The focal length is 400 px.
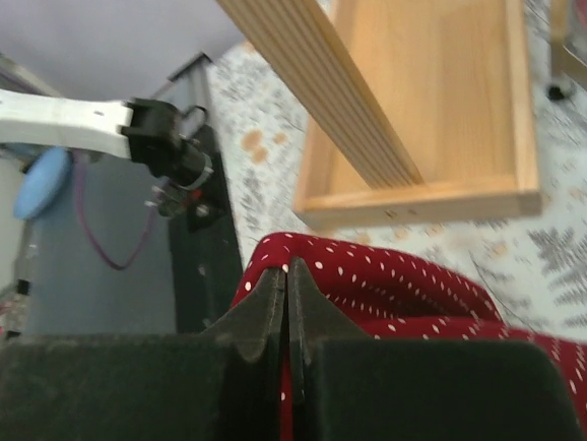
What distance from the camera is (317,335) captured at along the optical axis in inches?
3.08

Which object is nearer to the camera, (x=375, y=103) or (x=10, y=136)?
(x=375, y=103)

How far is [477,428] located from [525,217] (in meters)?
0.383

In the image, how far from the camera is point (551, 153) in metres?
0.371

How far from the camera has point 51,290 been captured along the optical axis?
0.742 m

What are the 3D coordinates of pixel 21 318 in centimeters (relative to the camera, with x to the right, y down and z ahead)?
(-52.2, 18.8, 75.8)

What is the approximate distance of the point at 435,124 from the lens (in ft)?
1.458

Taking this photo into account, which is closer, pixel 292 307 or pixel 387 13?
pixel 292 307

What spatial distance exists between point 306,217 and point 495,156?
201mm

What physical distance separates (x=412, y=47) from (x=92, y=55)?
1.978 ft

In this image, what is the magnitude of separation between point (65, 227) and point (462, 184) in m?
0.781

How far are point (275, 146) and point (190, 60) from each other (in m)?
0.363

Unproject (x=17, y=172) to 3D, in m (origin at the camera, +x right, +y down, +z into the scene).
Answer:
(-0.713, -0.125, 1.017)

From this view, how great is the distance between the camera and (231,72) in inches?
28.62

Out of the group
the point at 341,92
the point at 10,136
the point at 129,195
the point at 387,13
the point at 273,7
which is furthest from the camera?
the point at 129,195

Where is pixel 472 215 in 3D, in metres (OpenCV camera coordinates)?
(0.168, -0.004, 0.374)

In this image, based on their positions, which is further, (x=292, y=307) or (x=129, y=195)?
(x=129, y=195)

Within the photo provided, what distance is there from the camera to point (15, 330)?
749mm

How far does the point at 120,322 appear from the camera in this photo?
0.596 metres

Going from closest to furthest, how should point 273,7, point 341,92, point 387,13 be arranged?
point 273,7, point 341,92, point 387,13

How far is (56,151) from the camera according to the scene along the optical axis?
952 millimetres

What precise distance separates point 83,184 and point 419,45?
724 millimetres

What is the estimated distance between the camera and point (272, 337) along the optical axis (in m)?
0.077
